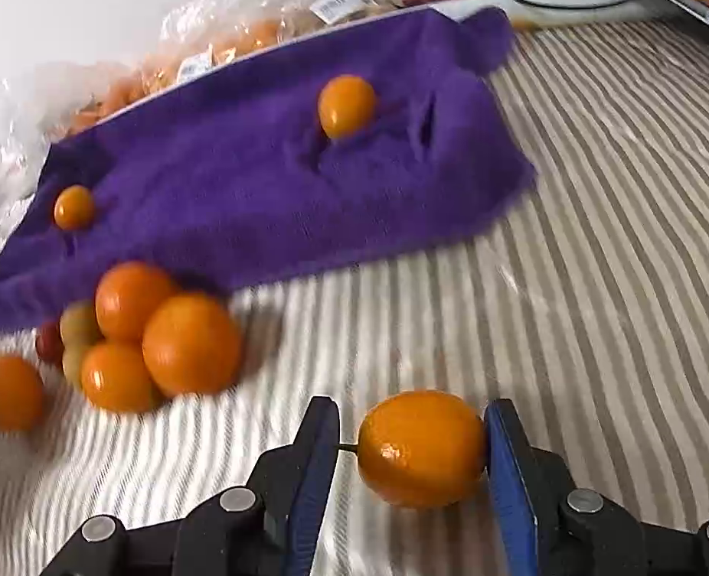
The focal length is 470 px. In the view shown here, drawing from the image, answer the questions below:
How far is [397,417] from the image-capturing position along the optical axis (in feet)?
0.356

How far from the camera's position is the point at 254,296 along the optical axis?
204 millimetres

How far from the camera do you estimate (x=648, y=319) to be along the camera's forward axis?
132mm

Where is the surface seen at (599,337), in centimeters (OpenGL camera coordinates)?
(7.7, -1.6, -13.5)

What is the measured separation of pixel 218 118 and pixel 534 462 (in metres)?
0.342

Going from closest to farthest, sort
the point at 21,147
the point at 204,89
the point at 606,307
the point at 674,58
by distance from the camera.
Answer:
the point at 606,307 < the point at 674,58 < the point at 204,89 < the point at 21,147

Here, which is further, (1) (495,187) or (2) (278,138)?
(2) (278,138)

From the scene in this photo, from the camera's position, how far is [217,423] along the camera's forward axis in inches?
6.51

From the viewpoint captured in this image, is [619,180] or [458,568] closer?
[458,568]

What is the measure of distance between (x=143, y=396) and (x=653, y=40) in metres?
0.374

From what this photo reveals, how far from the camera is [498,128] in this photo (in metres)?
0.188

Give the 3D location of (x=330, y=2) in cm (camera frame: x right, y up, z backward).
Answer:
(-2.8, 24.8, -35.8)

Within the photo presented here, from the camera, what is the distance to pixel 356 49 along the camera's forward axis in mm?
306

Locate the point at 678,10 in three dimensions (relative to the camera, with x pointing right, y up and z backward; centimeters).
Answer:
(23.5, 21.3, -24.5)

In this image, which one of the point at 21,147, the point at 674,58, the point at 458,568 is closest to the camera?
the point at 458,568

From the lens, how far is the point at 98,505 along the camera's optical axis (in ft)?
0.515

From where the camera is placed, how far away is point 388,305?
0.571 feet

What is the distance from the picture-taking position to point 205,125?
34.5cm

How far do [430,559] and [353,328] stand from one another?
0.088 metres

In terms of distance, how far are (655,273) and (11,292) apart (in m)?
0.340

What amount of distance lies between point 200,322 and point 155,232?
60 mm

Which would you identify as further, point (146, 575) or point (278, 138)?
point (278, 138)

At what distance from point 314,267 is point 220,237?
41 mm
